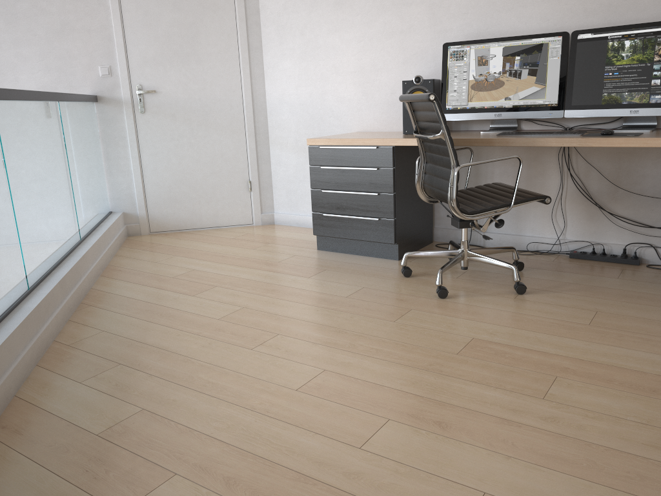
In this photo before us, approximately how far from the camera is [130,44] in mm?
4269

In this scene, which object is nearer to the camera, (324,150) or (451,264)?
(451,264)

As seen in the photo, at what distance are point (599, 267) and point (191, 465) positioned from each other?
2.54 metres

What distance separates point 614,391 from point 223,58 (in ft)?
11.9

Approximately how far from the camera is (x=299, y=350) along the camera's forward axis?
2341 millimetres

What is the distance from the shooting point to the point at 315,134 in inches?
171

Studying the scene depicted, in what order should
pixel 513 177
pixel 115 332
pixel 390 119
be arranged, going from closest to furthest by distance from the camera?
pixel 115 332 < pixel 513 177 < pixel 390 119

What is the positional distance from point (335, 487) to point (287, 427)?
33 cm

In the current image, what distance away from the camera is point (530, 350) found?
2238mm

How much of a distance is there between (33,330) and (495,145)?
2352mm

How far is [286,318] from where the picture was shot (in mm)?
2697

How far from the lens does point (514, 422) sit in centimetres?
176

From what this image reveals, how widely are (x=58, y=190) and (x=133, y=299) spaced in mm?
767

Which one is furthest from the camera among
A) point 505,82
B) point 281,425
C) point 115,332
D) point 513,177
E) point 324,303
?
point 513,177

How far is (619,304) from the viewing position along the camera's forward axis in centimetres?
266

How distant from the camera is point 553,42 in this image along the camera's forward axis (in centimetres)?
317

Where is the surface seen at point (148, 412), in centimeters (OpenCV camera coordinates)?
(-61, 55, 192)

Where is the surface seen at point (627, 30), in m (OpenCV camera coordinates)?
(1.53, -1.12, 2.95)

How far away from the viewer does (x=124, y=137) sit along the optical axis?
4.42 metres

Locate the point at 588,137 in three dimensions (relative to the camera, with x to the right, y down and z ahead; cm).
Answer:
(124, -53, 274)

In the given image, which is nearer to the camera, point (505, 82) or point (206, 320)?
point (206, 320)

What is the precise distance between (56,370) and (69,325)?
515 mm
